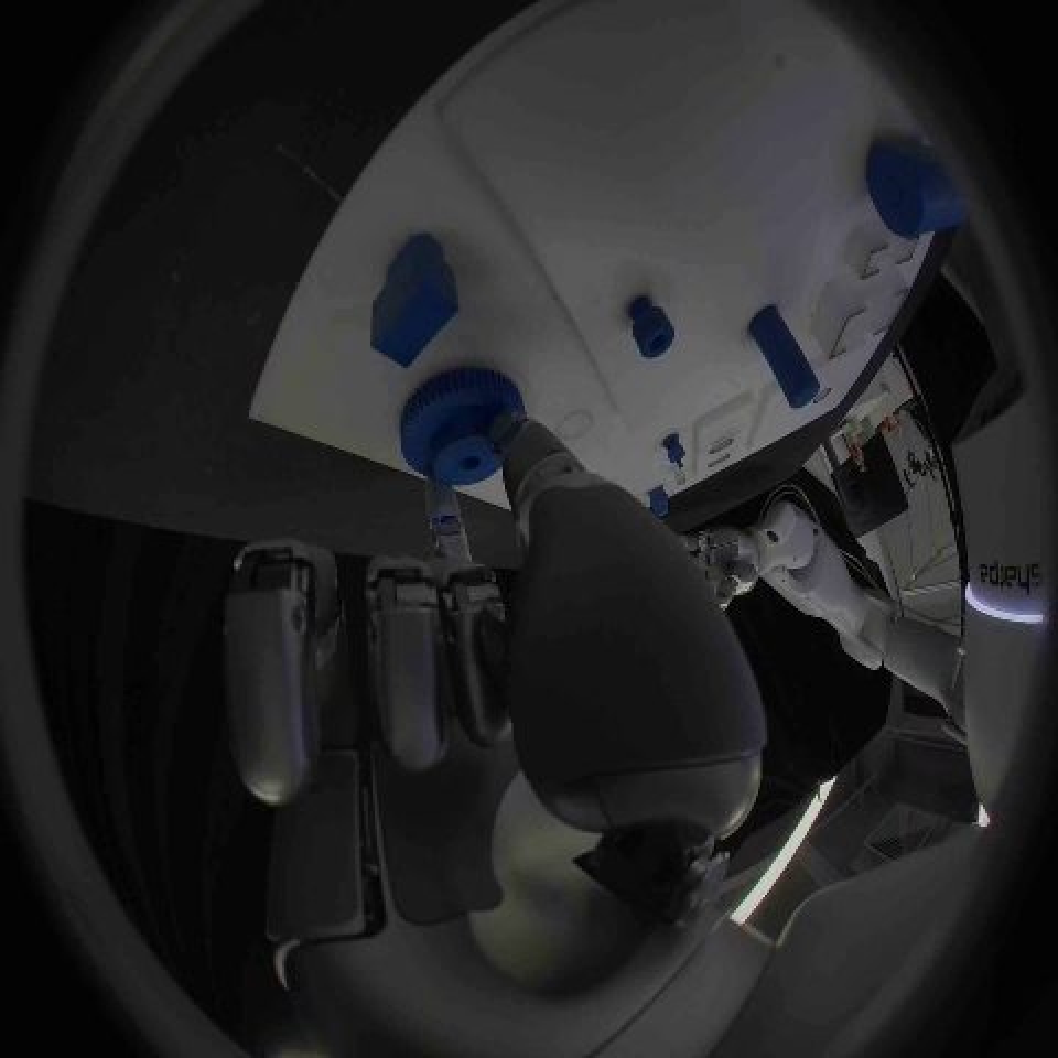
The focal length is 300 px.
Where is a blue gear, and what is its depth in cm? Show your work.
Position in the image: (446, 419)
Edges: (433, 476), (483, 368)
Apparent size = √((483 − 433)² + (476 − 368)²) = 119 px
True size ≈ 4.9 cm
Distance = focal length × true size ÷ apparent size = 300 × 4.9 ÷ 119 = 12.4 cm
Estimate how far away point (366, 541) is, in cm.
23.4
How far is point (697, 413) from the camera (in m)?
0.192
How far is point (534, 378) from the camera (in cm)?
13.0
